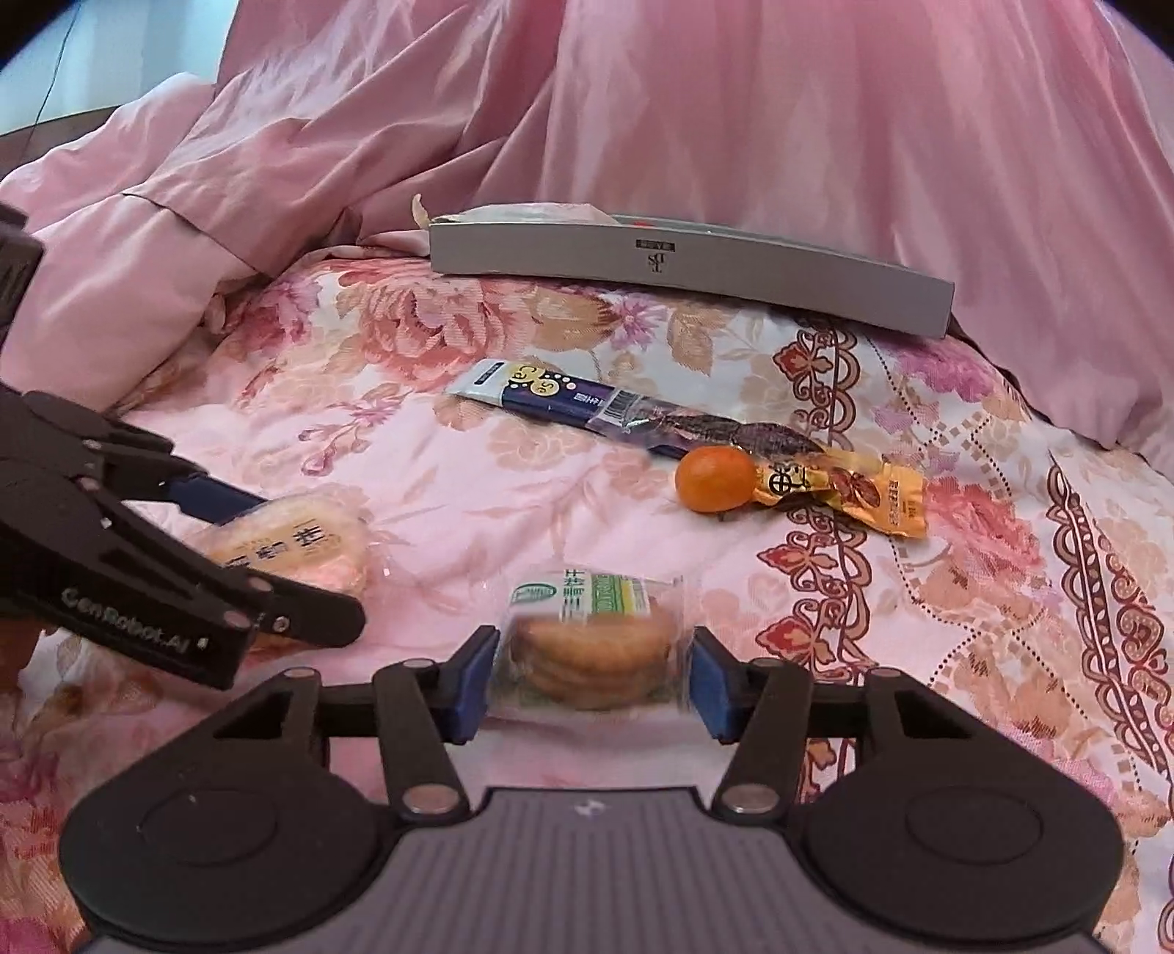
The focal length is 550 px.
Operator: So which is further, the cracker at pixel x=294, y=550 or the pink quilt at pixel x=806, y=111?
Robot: It's the pink quilt.
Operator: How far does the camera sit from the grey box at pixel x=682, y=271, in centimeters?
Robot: Roughly 28.9 cm.
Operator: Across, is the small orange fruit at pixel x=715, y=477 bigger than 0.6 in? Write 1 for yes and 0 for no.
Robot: 1
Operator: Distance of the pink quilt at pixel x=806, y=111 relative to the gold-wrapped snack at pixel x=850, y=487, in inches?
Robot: Just about 16.7 in.
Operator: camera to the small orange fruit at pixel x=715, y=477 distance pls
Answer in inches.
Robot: I'd estimate 9.1 in.
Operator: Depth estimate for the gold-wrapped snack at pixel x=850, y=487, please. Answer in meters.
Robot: Close to 0.242 m.
